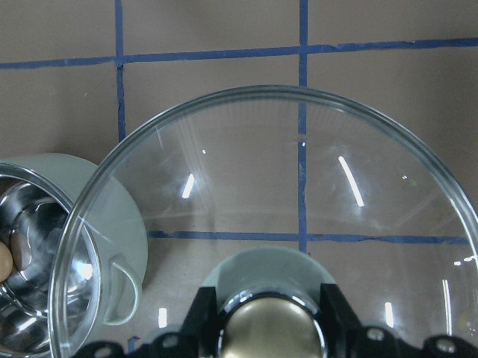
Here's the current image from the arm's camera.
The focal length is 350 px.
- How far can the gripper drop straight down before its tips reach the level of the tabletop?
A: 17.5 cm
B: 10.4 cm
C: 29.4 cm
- C
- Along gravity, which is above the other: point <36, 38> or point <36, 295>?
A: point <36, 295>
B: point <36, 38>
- A
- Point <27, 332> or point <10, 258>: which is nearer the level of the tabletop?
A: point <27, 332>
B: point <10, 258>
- B
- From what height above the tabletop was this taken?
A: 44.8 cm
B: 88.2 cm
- A
